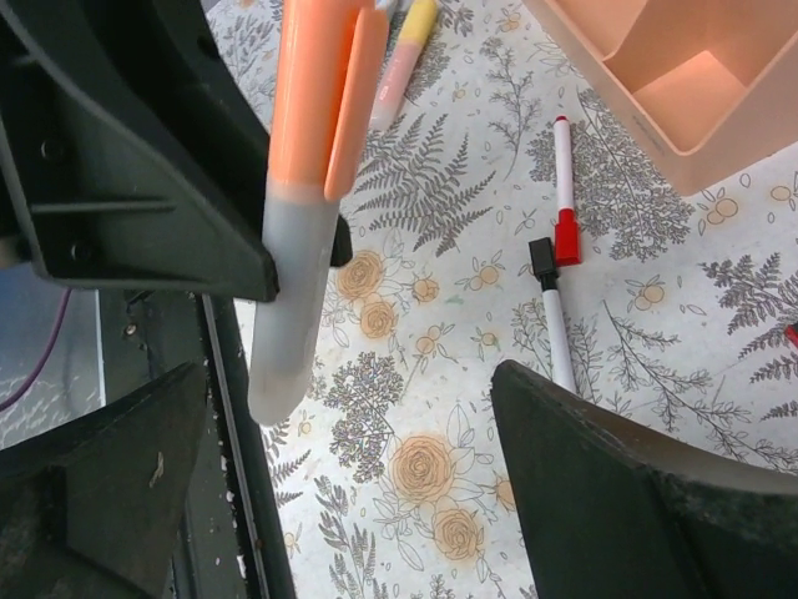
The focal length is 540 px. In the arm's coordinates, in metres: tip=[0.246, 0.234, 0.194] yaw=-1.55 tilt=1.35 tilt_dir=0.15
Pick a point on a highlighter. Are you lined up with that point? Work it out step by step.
Highlighter: at (308, 212)
Spot straight below the gripper: (524, 464)
Gap right in the picture ≈ 0.013 m, after correcting for the viewing angle (in raw pixels, the point is left of the landing spot)
Gap up in the picture ≈ 0.026 m
Picture right, in the arm's axes = (cos(yaw), sin(yaw)) = (cos(-1.55), sin(-1.55)) = (0.021, -1.000)
Picture up, in the arm's axes = (-sin(yaw), cos(yaw)) = (1.000, 0.021)
Move = gap right × picture right + gap up × picture up = 0.013 × (0.021, -1.000) + 0.026 × (1.000, 0.021) = (0.026, -0.012) m
New position = tip + move = (0.246, 0.234) + (0.026, -0.012) = (0.272, 0.222) m
Distance to move = √(0.026² + (-0.012)²) = 0.029 m
Lined up (within 0.02 m)? 0.029 ≥ 0.02, so no
